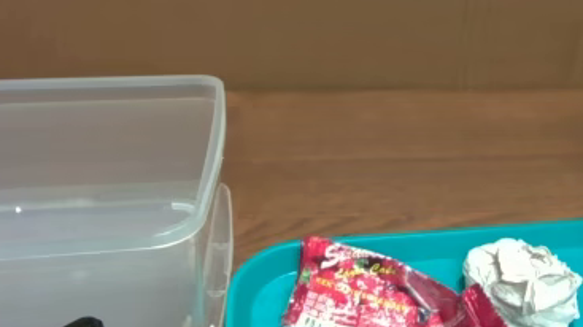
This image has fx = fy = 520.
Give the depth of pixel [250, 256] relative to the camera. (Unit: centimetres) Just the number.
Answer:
37.2
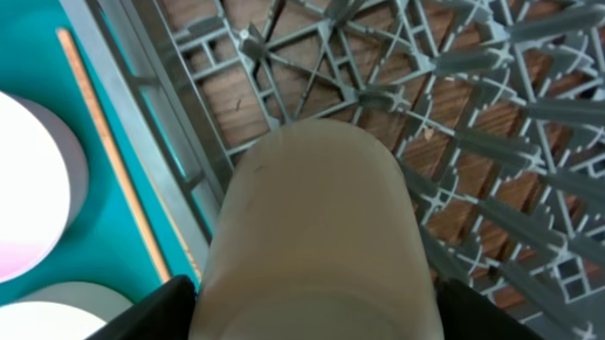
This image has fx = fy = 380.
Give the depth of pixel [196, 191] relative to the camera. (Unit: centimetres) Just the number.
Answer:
18.4
